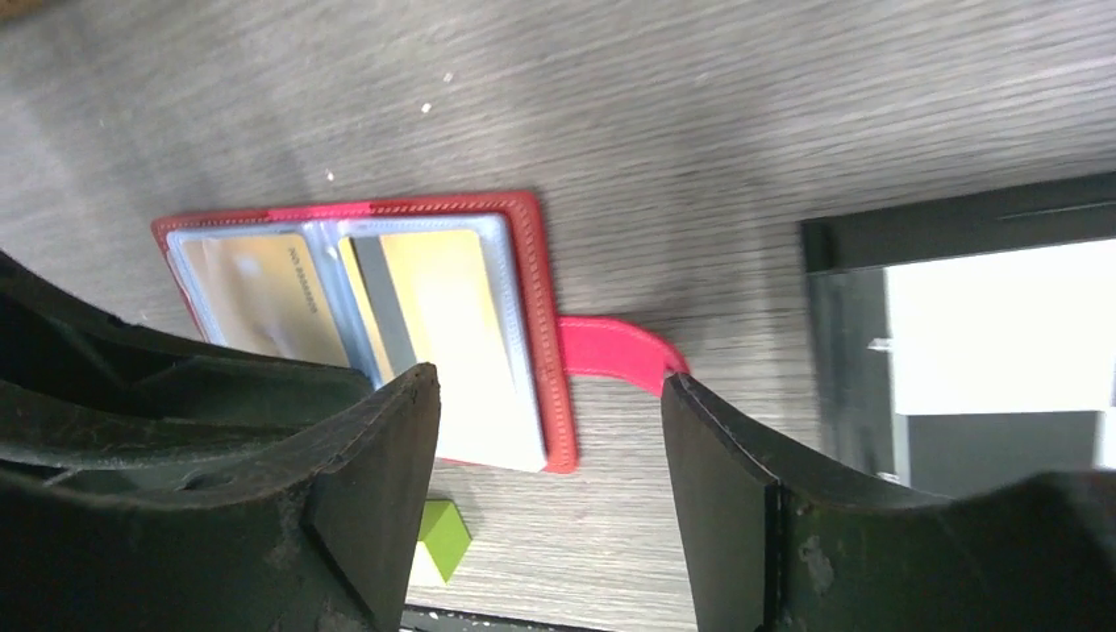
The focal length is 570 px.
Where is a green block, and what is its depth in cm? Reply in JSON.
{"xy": [444, 533], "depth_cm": 23.5}
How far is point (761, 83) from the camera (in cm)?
13.7
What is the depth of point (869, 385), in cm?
12.4
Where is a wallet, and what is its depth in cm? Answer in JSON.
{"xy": [374, 286], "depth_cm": 19.3}
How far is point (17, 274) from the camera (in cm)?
15.9
